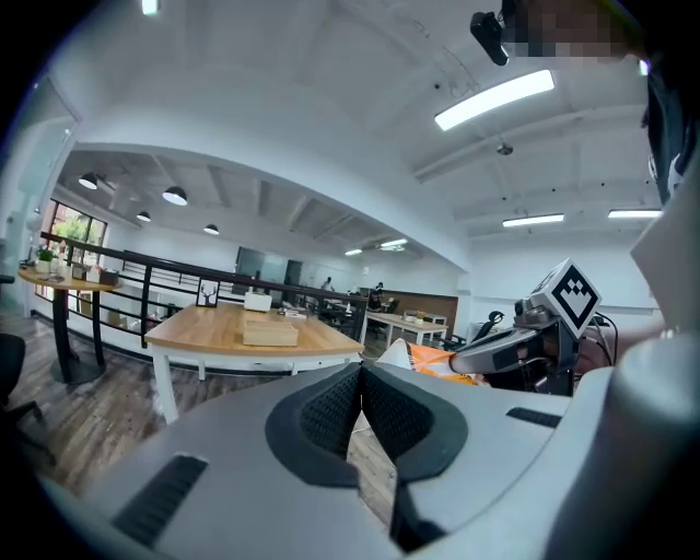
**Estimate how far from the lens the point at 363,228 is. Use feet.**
Approximately 18 feet.

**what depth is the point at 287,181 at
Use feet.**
Approximately 5 feet.

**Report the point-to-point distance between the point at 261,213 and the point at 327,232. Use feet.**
Approximately 9 feet.

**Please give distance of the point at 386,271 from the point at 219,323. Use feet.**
Approximately 19 feet.

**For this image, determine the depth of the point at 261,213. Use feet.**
Approximately 19 feet.

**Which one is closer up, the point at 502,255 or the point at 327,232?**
The point at 502,255.

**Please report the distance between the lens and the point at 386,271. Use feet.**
Approximately 20 feet.

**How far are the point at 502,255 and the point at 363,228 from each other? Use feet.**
Approximately 14 feet.

